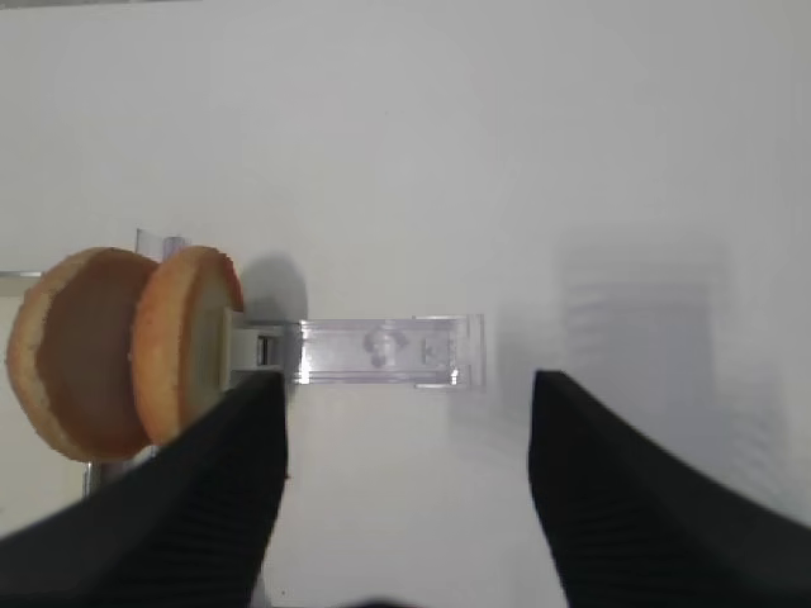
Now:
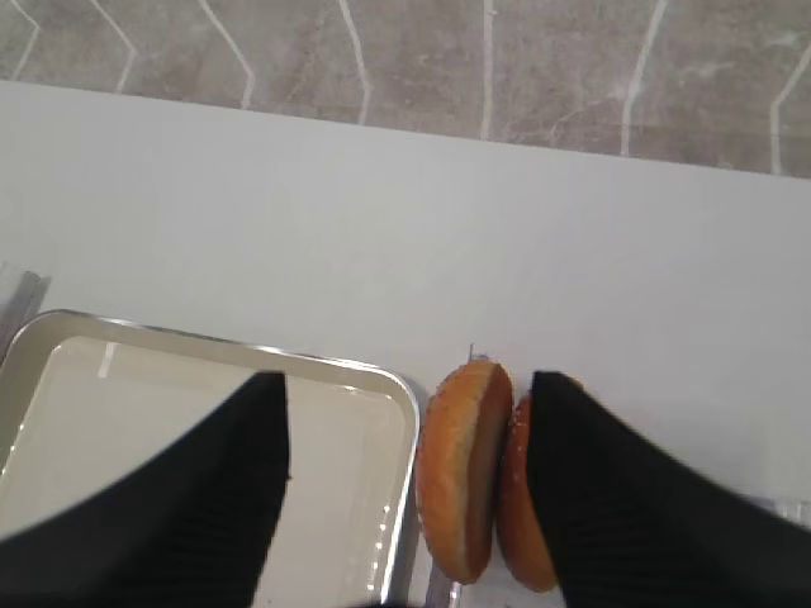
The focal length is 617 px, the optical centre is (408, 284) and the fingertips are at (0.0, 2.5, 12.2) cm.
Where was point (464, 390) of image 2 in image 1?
[44, 286]
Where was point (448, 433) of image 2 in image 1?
[21, 332]
